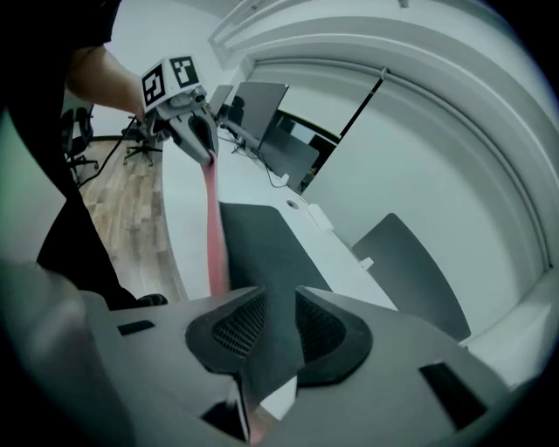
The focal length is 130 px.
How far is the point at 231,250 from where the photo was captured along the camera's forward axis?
28.0 centimetres

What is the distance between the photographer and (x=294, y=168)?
26.93 inches

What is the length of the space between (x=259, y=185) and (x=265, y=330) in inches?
21.22

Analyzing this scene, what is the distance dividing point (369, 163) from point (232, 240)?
833mm

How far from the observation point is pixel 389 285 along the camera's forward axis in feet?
1.454

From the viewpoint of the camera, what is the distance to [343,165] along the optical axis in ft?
2.514

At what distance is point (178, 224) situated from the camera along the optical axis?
25.1 cm

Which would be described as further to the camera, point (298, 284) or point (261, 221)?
point (261, 221)

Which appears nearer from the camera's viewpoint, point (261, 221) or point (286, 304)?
point (286, 304)

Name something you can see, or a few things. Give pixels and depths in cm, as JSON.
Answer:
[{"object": "mat", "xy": [261, 254], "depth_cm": 31.3}]

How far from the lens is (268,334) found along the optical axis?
18.9 cm

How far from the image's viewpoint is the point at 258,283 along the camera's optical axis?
255 mm

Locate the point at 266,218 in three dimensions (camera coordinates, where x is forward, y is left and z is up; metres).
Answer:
(0.429, 0.049, 0.011)

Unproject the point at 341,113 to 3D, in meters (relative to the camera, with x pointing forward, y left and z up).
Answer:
(0.712, -0.410, 0.756)

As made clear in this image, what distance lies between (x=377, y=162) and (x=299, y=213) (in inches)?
22.65

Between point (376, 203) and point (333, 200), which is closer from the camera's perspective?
point (376, 203)

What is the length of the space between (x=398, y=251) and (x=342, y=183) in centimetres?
52.8

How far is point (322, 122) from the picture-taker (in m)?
0.809
